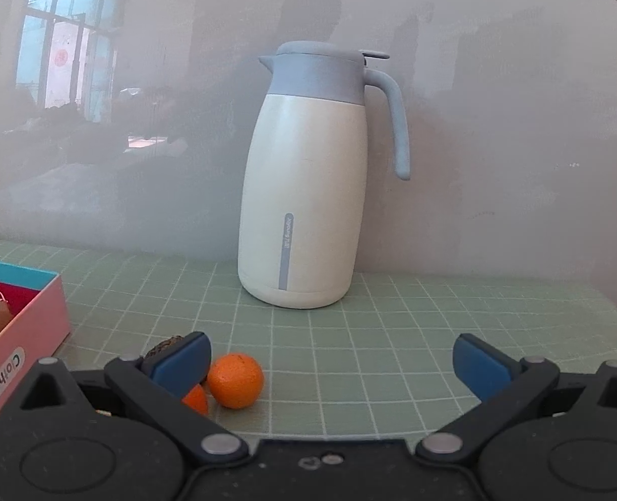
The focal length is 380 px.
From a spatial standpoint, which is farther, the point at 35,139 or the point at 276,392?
the point at 35,139

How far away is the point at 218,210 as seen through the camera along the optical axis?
1.535 feet

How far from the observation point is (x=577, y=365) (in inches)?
12.12

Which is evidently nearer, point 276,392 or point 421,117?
point 276,392

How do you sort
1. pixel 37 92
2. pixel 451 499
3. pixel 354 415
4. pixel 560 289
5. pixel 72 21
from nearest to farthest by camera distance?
pixel 451 499 < pixel 354 415 < pixel 72 21 < pixel 37 92 < pixel 560 289

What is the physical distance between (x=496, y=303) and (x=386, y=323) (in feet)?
0.553

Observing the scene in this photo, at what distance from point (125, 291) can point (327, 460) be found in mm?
370

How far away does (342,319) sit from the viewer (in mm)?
369

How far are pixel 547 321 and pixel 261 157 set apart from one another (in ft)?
1.269

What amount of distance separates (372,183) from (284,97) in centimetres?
17.9

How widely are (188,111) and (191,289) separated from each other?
21.5 centimetres

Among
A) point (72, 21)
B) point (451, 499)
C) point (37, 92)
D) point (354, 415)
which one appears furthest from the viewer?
point (37, 92)

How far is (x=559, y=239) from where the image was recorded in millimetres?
505

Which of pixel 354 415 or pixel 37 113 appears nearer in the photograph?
pixel 354 415

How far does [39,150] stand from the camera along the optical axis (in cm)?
42.1

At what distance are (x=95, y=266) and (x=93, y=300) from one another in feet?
0.260

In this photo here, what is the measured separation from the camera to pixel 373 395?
0.887 ft

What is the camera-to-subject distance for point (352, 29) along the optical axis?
1.308 ft

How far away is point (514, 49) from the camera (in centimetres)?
40.6

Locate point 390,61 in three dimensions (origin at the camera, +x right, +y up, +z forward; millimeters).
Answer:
(98, 233, 413)

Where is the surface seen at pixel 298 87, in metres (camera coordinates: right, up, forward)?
(-0.011, 0.147, 0.319)

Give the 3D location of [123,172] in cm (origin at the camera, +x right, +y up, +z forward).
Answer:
(-24.4, 10.1, 44.4)

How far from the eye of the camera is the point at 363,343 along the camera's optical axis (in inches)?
13.12
